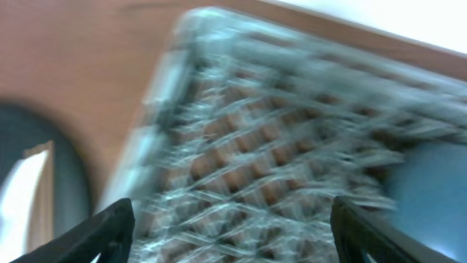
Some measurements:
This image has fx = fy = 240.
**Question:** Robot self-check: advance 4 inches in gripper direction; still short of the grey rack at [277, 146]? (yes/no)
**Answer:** Yes

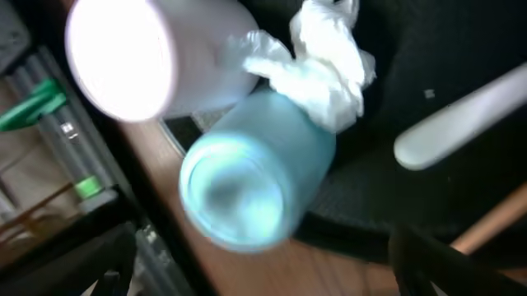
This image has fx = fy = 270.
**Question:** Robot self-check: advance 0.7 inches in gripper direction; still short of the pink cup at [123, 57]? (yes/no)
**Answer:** Yes

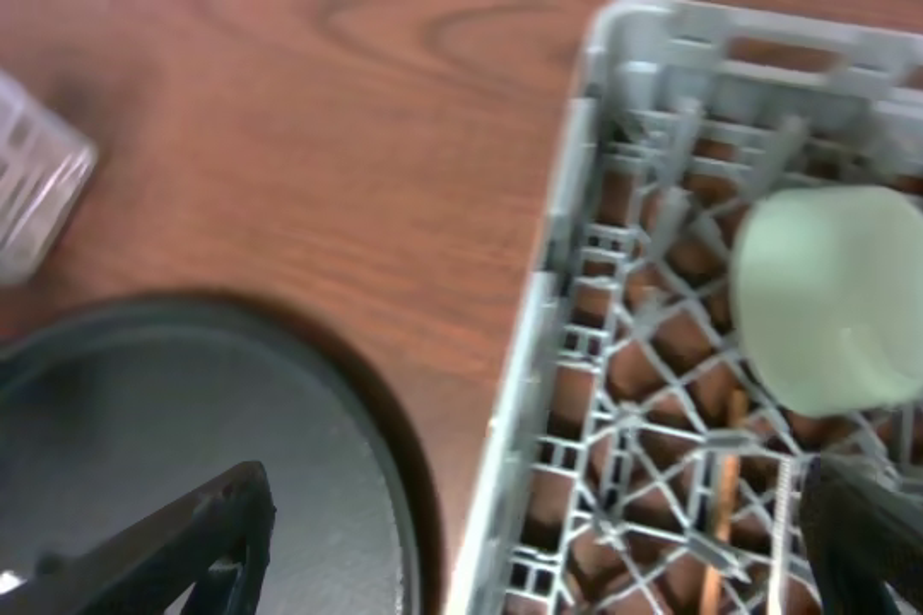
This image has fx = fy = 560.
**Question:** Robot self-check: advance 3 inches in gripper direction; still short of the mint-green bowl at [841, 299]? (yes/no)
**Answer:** Yes

